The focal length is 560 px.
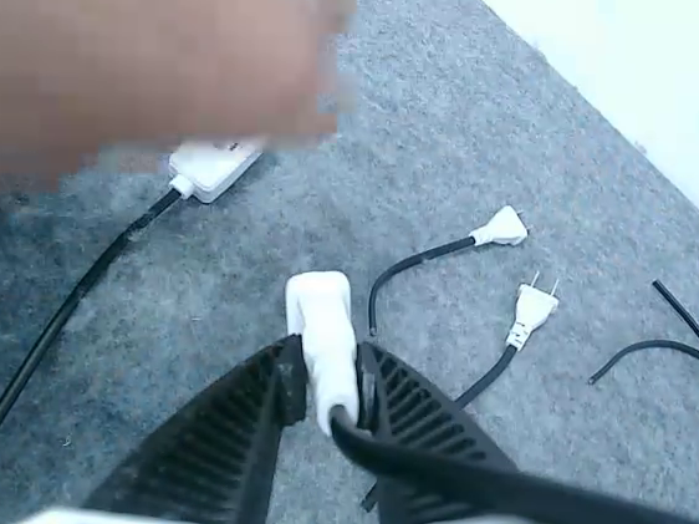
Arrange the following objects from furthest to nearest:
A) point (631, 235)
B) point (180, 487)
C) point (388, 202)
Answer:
1. point (631, 235)
2. point (388, 202)
3. point (180, 487)

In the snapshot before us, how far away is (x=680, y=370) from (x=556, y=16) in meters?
0.286

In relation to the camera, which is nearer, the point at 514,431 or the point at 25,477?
the point at 25,477

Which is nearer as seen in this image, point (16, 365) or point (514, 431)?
point (16, 365)

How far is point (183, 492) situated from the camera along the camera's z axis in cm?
8.5

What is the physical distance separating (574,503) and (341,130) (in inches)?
11.88

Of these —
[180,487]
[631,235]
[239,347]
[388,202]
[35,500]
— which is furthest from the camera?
[631,235]

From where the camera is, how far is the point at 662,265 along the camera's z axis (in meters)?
0.400

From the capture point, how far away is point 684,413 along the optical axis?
34.5cm

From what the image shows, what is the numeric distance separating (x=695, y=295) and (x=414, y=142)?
0.233 metres

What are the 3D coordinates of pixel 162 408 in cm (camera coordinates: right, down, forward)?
(-8.0, 6.2, 24.3)

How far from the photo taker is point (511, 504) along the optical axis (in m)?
0.075

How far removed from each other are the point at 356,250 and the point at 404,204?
0.050m

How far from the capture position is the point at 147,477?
8.7 centimetres

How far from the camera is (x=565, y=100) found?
44.9 cm

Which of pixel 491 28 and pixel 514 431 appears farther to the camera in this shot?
pixel 491 28

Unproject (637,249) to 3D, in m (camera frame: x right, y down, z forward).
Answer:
(0.207, -0.009, 0.398)

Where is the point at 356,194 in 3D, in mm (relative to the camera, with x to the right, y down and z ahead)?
(4, -40, 328)

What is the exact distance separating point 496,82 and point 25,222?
331 millimetres

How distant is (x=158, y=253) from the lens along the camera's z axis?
27.3 centimetres

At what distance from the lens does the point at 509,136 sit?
40.4 centimetres

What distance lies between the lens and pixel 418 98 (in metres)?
0.386

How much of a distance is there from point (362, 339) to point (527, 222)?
6.14 inches
